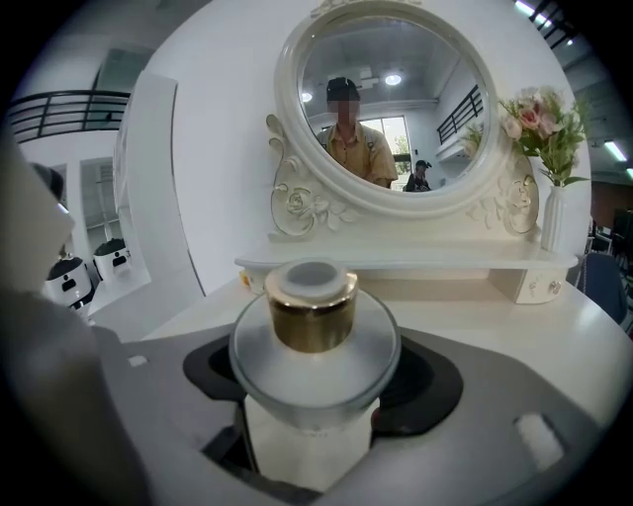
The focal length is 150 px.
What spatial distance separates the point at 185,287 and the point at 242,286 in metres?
0.595

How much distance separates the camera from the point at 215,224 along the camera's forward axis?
1.694ft

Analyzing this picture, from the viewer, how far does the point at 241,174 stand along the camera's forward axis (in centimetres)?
40.2

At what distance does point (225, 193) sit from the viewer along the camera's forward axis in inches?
17.67

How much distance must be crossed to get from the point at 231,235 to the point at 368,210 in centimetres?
46.6

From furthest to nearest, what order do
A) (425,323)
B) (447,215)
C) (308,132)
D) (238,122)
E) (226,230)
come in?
(226,230)
(238,122)
(308,132)
(447,215)
(425,323)

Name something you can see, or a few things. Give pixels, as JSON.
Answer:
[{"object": "container", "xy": [314, 345]}]

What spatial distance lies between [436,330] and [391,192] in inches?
9.77

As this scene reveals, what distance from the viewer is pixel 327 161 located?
27.2 cm

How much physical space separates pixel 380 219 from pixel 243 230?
0.418 m

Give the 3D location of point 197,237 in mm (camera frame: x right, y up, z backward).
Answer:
(-575, 62, -596)

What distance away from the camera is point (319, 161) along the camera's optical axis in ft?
0.904

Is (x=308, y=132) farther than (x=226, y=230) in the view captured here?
No

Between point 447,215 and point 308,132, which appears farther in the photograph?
point 308,132

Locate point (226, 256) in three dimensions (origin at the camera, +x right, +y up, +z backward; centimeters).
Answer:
(-37.3, -2.4, -54.8)

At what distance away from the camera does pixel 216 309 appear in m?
0.270

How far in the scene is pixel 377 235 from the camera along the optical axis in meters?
0.295

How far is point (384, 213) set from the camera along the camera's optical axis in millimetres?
277
